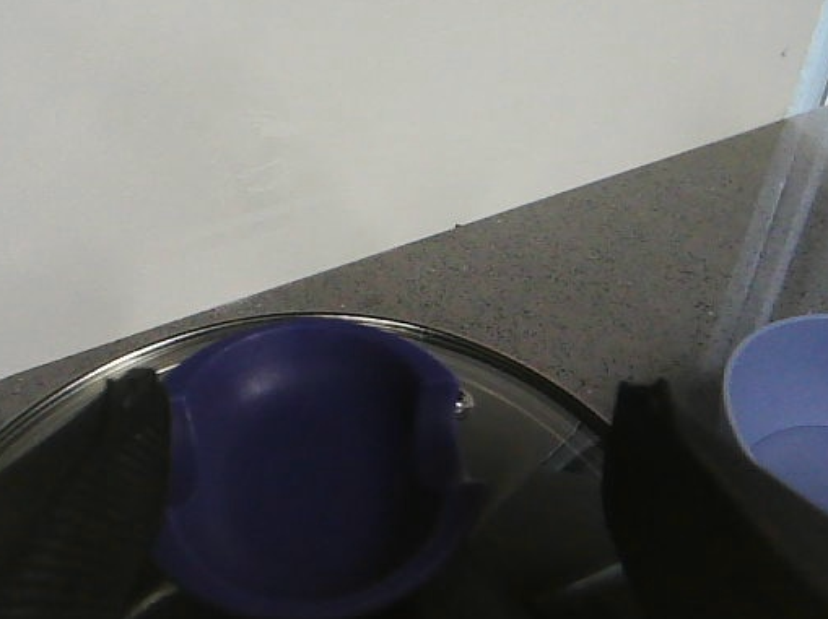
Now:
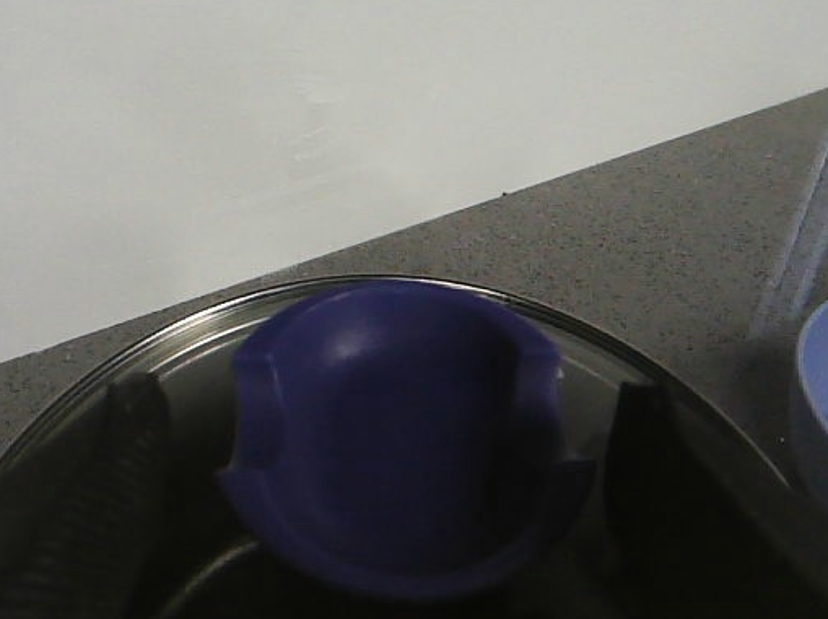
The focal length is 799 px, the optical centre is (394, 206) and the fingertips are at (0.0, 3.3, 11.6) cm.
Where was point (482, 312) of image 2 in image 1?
[390, 348]
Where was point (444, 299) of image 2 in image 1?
[355, 336]
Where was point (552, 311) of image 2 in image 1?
[475, 340]
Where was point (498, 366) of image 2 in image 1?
[402, 398]
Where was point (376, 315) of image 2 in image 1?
[288, 354]
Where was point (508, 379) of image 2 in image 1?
[411, 410]
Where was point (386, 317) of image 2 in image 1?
[297, 355]
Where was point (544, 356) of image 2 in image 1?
[442, 388]
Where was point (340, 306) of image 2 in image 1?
[254, 346]
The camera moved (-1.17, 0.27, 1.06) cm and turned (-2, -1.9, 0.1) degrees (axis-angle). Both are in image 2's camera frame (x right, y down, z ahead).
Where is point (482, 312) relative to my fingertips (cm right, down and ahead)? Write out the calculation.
Match in image 1: (390, 348)
Lens distortion: small
With the camera's turn undone = (390, 348) rotated by (2, 1.9, -0.1) degrees = (417, 319)
Parallax in x = 417 - 482 = -65 px
Pixels from centre = 417 - 394 = 23 px
Depth = (focal length * move right - pixels from centre * move ahead) / parallax = (799 * (-1.17) - 23 * 1.06) / (-65) = (-934.83 - 24.38) / (-65) = -959.21 / (-65) = 14.8 cm
Right of the camera = (x - centre x) * depth / focal length = (482 - 394) * 14.8 / 799 = 1.6 cm
Down from the camera = (y - centre y) * depth / focal length = (312 - 206) * 14.8 / 799 = 2.0 cm
From the fingertips = (right, down, depth) - fingertips = (1.6, 2.0, 14.8) - (0.0, 3.3, 11.6) = (1.6, -1.3, 3.2) cm
Between the fingers? no
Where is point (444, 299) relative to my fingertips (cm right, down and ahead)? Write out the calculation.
Match in image 1: (355, 336)
Lens distortion: small
With the camera's turn undone = (355, 336) rotated by (2, 1.9, -0.1) degrees = (382, 307)
Parallax in x = 382 - 444 = -62 px
Pixels from centre = 382 - 394 = -12 px
Depth = (focal length * move right - pixels from centre * move ahead) / parallax = (799 * (-1.17) - (-12) * 1.06) / (-62) = (-934.83 - (-12.72)) / (-62) = -922.11 / (-62) = 14.9 cm
Right of the camera = (x - centre x) * depth / focal length = (444 - 394) * 14.9 / 799 = 0.9 cm
Down from the camera = (y - centre y) * depth / focal length = (299 - 206) * 14.9 / 799 = 1.7 cm
From the fingertips = (right, down, depth) - fingertips = (0.9, 1.7, 14.9) - (0.0, 3.3, 11.6) = (0.9, -1.6, 3.3) cm
Between the fingers? no
